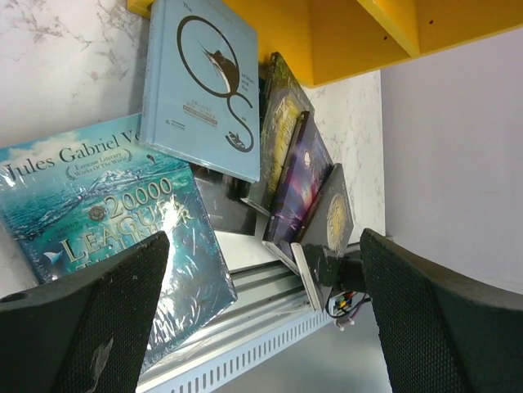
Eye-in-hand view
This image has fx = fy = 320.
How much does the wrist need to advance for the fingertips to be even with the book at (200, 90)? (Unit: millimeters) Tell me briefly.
213 mm in the pointing direction.
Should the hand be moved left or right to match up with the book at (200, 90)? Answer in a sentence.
That's left.
